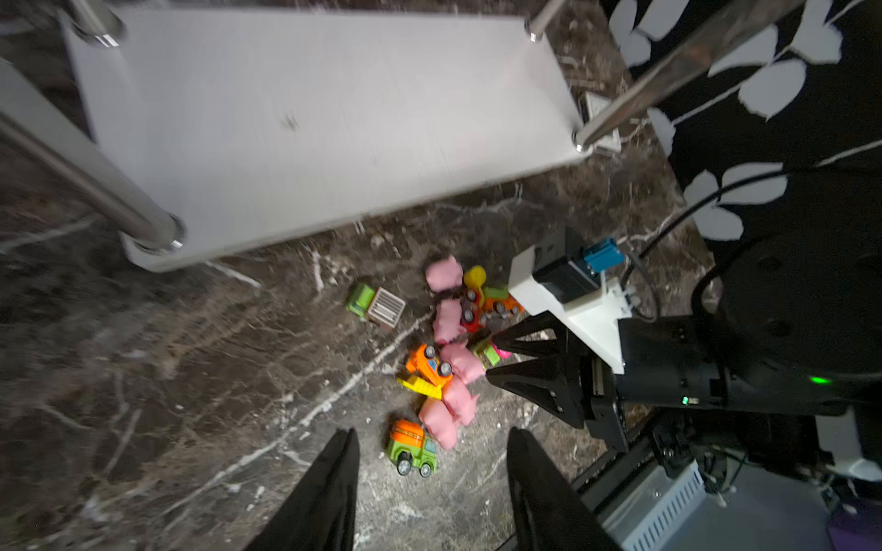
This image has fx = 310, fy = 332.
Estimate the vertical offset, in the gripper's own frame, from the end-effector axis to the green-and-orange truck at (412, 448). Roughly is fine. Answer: The gripper should go 19 centimeters down.
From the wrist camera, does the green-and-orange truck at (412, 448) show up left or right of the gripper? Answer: Confirmed: left.
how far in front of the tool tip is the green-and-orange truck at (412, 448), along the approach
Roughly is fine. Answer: Around 13 centimeters to go.
